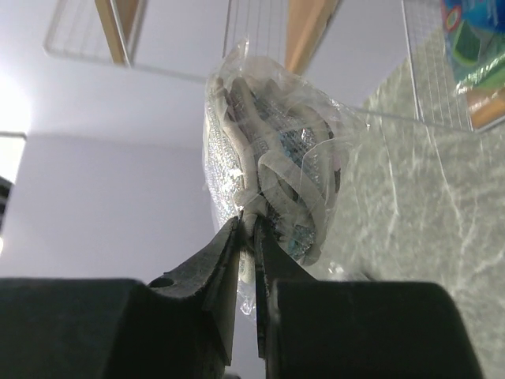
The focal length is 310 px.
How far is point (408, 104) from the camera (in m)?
0.51
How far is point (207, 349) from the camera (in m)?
0.07
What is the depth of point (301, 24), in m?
0.27
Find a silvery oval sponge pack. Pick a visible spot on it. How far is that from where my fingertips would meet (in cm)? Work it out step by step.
Where the fingertips would meet: pixel (247, 226), depth ≈ 14.9 cm
Silvery oval sponge pack: pixel (278, 137), depth ≈ 14.7 cm
Forward = object depth - fingertip depth = 14.7 - 14.9 = -0.2 cm
Right of the fingertips ≈ 1.5 cm
Down from the fingertips ≈ -4.2 cm
Distance = √(forward² + right² + down²) = √((-0.2)² + 1.5² + (-4.2)²) = 4.5 cm
